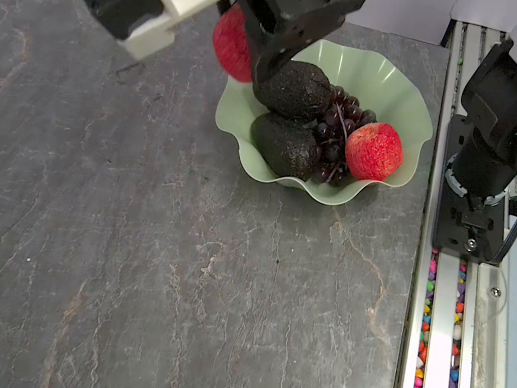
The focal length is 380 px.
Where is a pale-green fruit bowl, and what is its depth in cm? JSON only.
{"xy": [356, 68], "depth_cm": 46.1}
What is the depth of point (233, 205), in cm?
41.4
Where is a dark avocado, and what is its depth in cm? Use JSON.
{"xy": [286, 143], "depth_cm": 38.2}
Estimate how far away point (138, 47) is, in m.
0.199
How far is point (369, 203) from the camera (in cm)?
42.5
